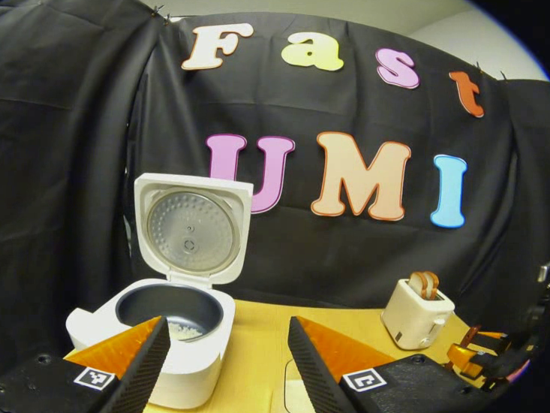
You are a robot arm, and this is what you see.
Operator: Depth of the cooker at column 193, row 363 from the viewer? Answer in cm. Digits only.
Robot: 20.2
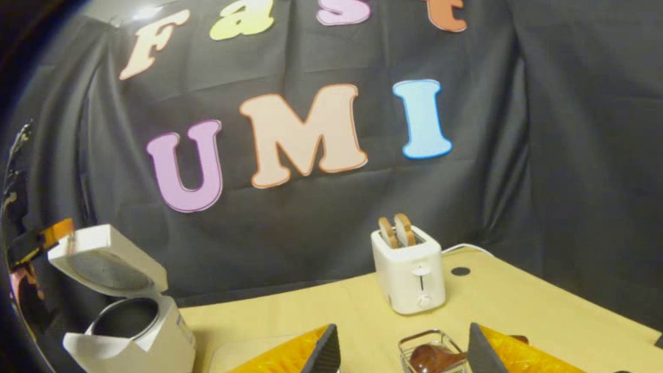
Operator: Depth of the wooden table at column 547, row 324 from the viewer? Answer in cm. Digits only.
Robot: 33.7
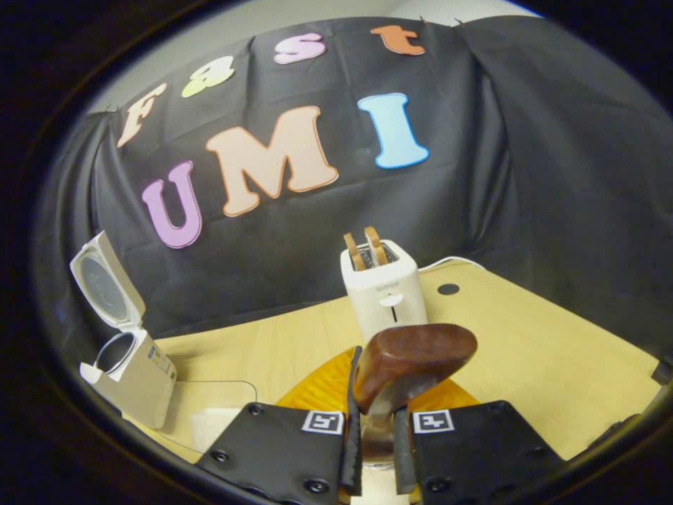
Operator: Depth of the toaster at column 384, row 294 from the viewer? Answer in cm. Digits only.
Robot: 32.6
